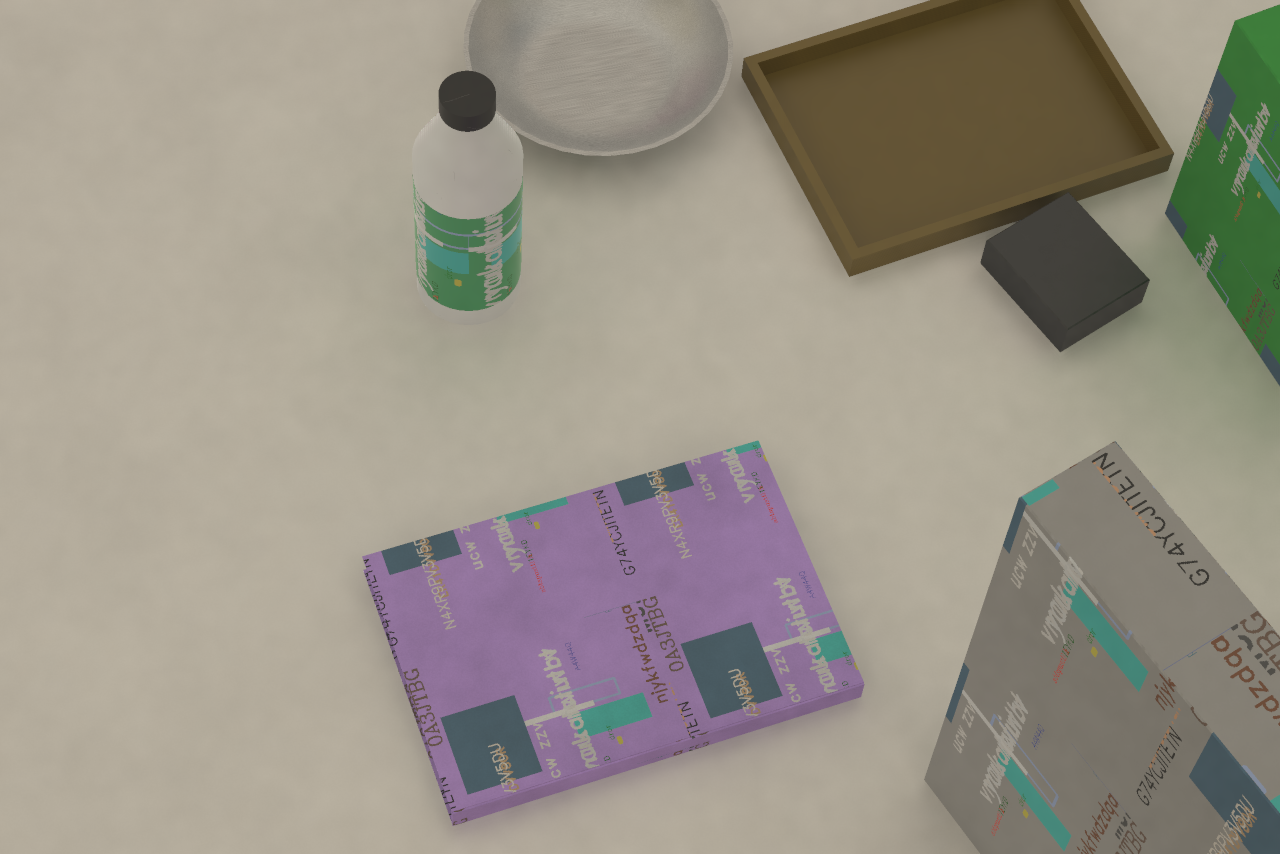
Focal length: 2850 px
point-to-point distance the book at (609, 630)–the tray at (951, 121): 0.41 m
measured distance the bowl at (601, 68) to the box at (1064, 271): 0.31 m
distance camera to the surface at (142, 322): 1.61 m
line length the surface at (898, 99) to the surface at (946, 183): 0.07 m
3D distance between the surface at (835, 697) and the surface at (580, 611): 0.14 m
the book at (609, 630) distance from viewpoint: 1.51 m
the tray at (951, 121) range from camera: 1.71 m
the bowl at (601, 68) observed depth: 1.72 m
